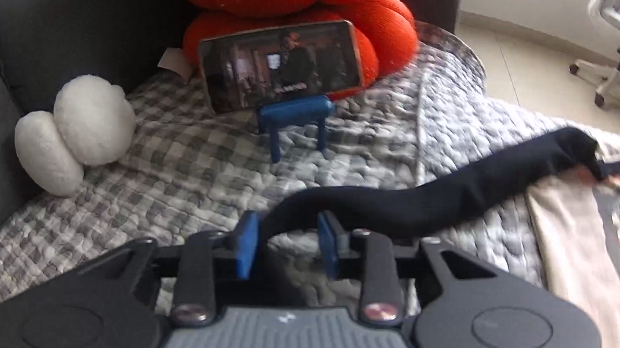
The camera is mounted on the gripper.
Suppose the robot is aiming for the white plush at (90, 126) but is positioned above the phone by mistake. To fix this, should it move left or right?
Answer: Left
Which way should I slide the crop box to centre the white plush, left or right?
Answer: Left
